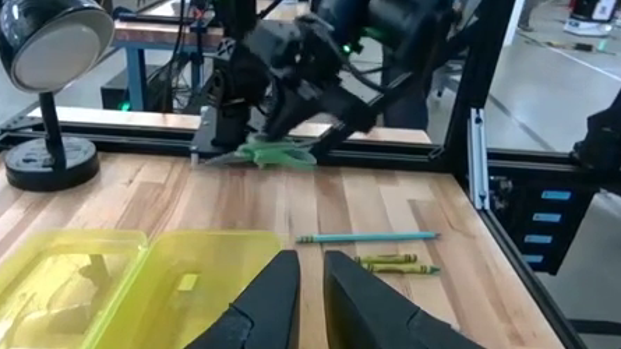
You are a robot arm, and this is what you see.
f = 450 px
Q1. Suppose the yellow-green crayon near 388,257 is rotated so it points at the black desk lamp near 53,24. Does it then point left or right in the camera's view?
A1. left

Q2. Which edge should a side-to-side scan start from, right or left, if the yellow-green crayon near 388,257 is meant to come after the black desk lamp near 53,24?
A2. left

